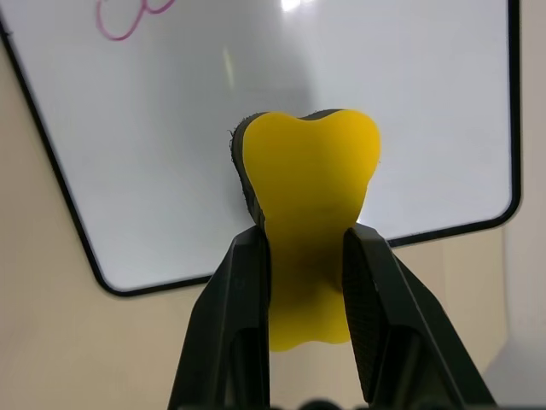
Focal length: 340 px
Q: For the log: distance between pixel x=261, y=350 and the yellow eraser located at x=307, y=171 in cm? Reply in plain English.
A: Straight line: 4.3 cm.
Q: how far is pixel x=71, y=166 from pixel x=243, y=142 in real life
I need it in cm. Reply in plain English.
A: Around 10.8 cm.
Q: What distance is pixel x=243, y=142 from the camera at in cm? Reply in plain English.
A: 8.4 cm or so.
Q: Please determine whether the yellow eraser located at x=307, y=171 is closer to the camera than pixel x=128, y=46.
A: yes
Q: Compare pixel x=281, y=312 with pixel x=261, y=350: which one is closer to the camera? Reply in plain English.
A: That's pixel x=261, y=350.
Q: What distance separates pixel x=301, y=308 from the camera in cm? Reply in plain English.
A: It's about 9.4 cm away.
